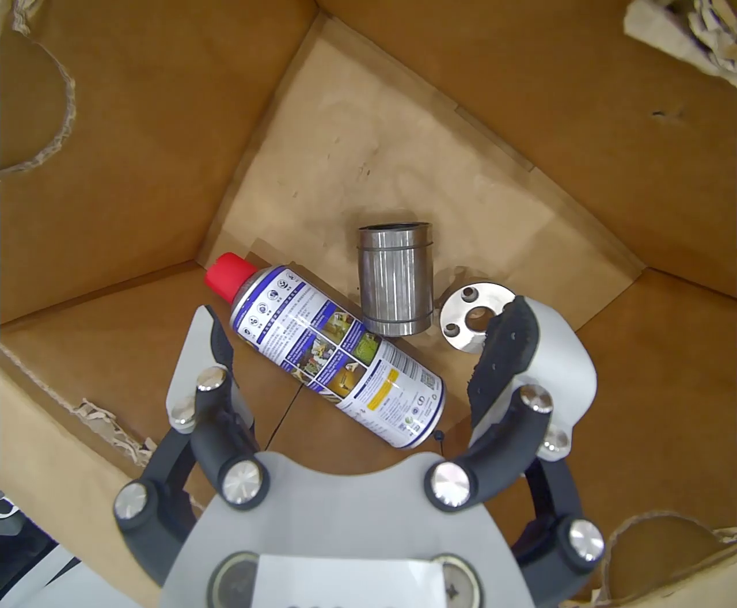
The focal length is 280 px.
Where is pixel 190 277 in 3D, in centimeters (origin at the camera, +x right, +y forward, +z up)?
(-14.8, 22.9, 1.5)

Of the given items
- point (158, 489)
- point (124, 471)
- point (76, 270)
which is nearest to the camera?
point (158, 489)

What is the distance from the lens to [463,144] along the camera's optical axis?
184 millimetres

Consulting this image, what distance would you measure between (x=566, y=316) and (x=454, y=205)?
0.125 metres

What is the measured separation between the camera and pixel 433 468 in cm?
5.8

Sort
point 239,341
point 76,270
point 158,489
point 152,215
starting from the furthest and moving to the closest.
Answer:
point 239,341 > point 152,215 > point 76,270 > point 158,489

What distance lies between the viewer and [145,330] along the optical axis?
16.8cm

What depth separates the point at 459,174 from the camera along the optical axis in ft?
0.627

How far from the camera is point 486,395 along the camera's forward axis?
0.089 meters

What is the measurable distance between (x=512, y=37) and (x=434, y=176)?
105 mm

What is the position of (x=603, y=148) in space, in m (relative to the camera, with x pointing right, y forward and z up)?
(0.103, 0.111, 0.064)

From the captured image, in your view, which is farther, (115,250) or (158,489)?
(115,250)

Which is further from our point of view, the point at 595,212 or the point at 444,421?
the point at 444,421

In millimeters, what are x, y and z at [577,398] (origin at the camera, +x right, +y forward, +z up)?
(60, 74, -29)

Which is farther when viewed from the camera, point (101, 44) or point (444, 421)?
point (444, 421)

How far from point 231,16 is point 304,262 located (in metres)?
0.155

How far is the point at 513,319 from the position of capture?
0.091 m

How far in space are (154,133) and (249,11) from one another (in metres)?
0.080

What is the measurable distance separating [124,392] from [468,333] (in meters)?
0.213

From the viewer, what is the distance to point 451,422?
26.1 cm

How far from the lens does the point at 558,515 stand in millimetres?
67

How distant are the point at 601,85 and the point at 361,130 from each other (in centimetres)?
14.5

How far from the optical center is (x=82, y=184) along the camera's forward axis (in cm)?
11.7
